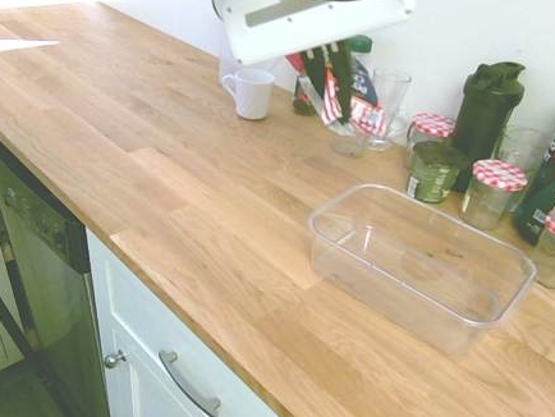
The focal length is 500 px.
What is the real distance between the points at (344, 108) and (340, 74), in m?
0.040
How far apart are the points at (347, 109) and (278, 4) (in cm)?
13.8
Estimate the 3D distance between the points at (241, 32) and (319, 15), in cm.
8.9
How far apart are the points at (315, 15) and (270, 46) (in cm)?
6.0
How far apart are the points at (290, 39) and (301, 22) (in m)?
0.021
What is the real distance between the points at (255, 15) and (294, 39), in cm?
4.9
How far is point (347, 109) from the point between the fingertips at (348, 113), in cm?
1.5
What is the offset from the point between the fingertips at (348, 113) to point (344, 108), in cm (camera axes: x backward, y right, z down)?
1.5, -0.7, -0.2
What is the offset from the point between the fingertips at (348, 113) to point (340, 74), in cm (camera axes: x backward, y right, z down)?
3.9, -1.6, -3.3
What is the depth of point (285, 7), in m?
0.519
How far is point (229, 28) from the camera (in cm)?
54.9
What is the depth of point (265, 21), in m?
0.532
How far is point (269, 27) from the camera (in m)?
0.535
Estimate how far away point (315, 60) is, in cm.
55.1
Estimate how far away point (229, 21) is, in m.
0.543
